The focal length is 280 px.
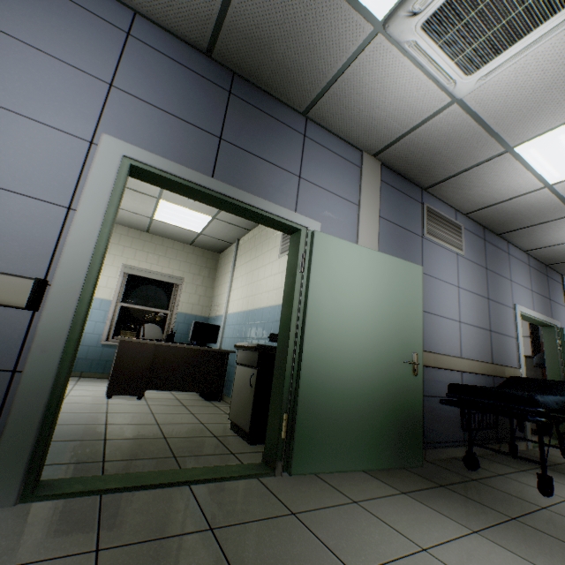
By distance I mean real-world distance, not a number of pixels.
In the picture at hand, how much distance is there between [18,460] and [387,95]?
145 inches

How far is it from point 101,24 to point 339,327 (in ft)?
9.70

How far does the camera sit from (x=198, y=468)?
2062 millimetres

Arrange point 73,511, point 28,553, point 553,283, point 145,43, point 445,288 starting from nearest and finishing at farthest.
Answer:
1. point 28,553
2. point 73,511
3. point 145,43
4. point 445,288
5. point 553,283

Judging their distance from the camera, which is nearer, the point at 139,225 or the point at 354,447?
the point at 354,447

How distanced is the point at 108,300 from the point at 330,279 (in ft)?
17.9

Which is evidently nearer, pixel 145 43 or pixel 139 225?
pixel 145 43

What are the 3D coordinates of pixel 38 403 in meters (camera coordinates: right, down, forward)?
(-1.32, 0.66, 1.53)

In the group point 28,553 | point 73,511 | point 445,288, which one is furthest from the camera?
point 445,288

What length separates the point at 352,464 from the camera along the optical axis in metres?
2.37

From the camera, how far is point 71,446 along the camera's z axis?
2.25m

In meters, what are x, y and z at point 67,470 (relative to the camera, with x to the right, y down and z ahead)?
(-1.41, 1.23, 1.86)

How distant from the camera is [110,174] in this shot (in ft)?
6.21

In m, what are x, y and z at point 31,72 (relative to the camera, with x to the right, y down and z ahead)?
(-1.58, -1.32, 1.78)

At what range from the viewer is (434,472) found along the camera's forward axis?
2.67m

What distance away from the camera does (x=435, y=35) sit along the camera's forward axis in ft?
6.66

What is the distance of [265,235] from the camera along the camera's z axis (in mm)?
5137

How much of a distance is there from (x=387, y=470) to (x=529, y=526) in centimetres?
99

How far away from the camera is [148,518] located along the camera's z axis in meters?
1.46

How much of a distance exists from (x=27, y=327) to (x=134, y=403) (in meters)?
2.83

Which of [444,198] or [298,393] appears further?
[444,198]

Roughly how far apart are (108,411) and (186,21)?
3.98 m

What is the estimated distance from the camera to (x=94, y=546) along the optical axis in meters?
1.22
